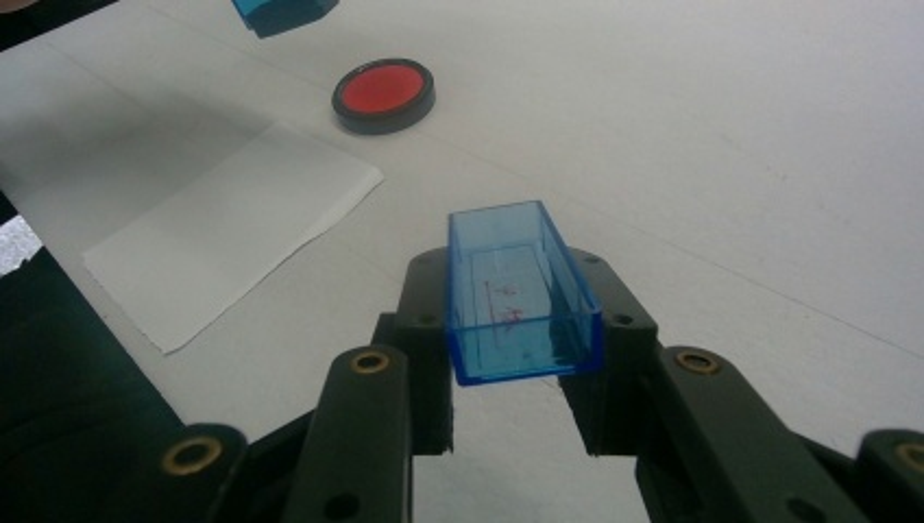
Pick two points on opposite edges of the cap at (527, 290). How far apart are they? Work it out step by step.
True size ~ 2.5 cm
Edge pixels: (447, 300), (585, 283)
Size in pixels = sqrt((585 - 447)**2 + (300 - 283)**2) = 139 px
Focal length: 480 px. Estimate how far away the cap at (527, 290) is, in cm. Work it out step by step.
Distance from the camera = focal length * true size / size in pixels = 480 * 2.5 / 139 = 8.6 cm
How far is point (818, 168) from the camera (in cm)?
23.9
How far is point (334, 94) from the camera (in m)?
0.318
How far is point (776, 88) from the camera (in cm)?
28.0
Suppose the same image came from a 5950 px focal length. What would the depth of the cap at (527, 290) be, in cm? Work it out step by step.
Distance from the camera = focal length * true size / size in pixels = 5950 * 2.5 / 139 = 107.0 cm
